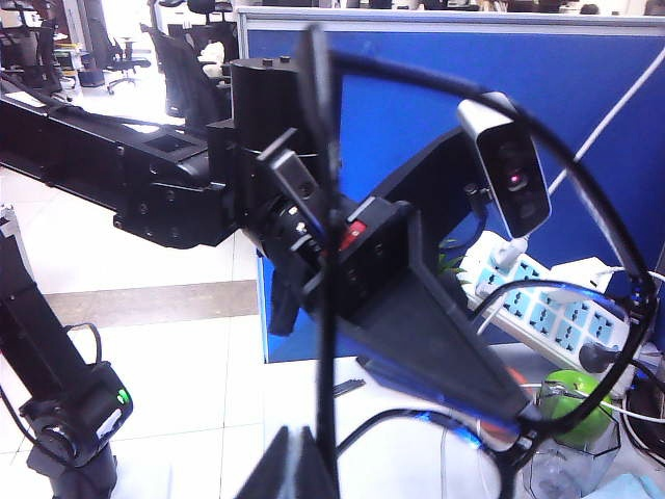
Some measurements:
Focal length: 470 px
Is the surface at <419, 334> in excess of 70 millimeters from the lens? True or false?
true
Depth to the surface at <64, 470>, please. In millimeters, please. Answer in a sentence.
The range from the camera to the surface at <64, 470> is 426 millimeters.
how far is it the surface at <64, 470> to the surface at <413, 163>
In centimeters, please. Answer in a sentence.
Taking depth into account, the surface at <64, 470> and the surface at <413, 163> are 42.2 centimeters apart.
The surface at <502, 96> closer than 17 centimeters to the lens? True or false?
false
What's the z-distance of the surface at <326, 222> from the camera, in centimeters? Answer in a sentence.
The camera is separated from the surface at <326, 222> by 18.1 centimeters.
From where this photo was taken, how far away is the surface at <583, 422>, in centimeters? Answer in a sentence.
The surface at <583, 422> appears at a camera distance of 53.4 centimeters.
